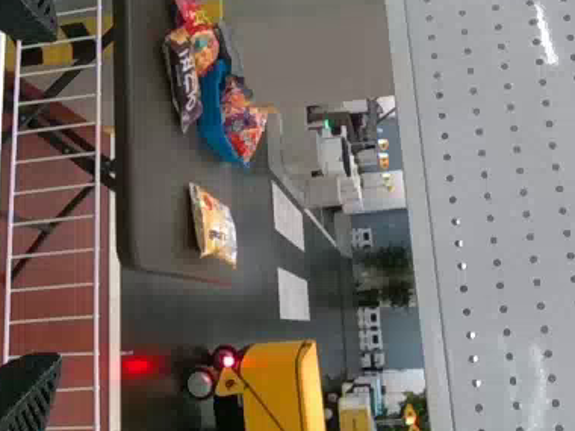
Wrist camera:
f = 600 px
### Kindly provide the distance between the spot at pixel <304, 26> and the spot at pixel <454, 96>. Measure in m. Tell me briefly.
Looks like 1.56 m.

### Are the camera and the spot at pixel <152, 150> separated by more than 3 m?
no

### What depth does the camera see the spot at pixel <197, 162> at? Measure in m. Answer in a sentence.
The spot at pixel <197, 162> sits about 1.62 m away.

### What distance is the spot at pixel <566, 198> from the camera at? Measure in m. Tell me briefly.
Depth: 0.39 m.

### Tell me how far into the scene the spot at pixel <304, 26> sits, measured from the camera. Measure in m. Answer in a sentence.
It's roughly 1.89 m from the lens.

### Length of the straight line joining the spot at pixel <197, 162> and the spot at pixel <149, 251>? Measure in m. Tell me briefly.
Straight line: 0.43 m.

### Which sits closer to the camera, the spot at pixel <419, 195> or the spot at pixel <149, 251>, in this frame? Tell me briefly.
The spot at pixel <419, 195>.

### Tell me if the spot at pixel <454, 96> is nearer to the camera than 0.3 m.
no

